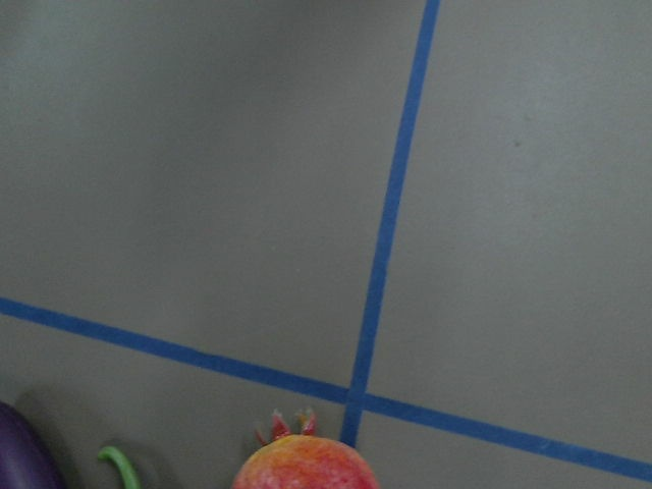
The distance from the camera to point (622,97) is 0.319 metres.
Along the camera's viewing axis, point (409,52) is 0.335 metres out.
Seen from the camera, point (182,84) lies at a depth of 0.335 metres.
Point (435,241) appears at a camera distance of 0.299 metres.
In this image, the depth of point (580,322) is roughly 0.284 metres.
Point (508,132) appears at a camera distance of 0.316 metres.
